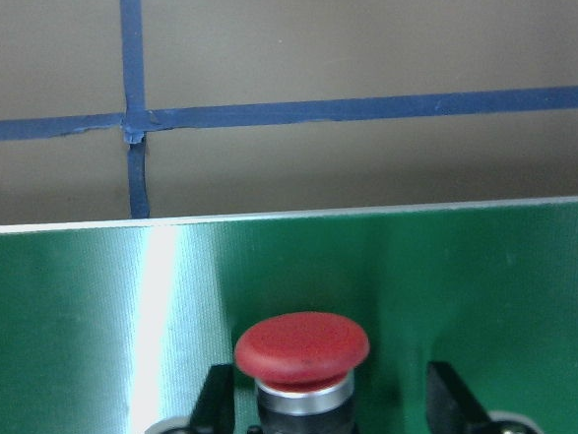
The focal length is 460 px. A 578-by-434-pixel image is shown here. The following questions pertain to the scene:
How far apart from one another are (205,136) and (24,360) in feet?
0.393

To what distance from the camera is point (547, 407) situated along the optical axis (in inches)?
5.81

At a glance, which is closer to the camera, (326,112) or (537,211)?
(537,211)

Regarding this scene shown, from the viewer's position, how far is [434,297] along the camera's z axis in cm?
14.9

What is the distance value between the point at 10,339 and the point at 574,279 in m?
0.193

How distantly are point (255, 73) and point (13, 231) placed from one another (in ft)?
0.401

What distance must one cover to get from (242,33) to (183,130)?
0.175 ft

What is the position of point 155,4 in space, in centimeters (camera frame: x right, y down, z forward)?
(-6.3, -10.1, 21.7)

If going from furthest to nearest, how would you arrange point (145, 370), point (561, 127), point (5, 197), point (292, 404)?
point (5, 197) → point (561, 127) → point (145, 370) → point (292, 404)

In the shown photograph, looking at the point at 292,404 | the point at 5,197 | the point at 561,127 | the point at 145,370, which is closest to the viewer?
the point at 292,404

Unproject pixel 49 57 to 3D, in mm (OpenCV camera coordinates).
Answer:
(-116, -77, 223)

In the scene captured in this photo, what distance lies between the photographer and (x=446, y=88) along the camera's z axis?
0.210 meters

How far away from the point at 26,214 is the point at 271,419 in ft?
0.552

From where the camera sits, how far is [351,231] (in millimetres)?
149

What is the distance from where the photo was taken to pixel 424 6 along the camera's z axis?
0.208 m

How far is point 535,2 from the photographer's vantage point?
8.05 inches

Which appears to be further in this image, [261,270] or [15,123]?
[15,123]

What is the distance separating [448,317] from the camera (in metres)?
0.149

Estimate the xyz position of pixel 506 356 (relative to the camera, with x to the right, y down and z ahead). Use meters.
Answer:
(0.071, 0.046, 0.148)

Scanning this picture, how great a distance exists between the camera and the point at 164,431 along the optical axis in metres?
0.109

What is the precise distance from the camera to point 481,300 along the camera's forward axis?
14.8 centimetres

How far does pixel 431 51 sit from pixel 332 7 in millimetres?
50

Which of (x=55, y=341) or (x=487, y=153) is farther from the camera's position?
(x=487, y=153)
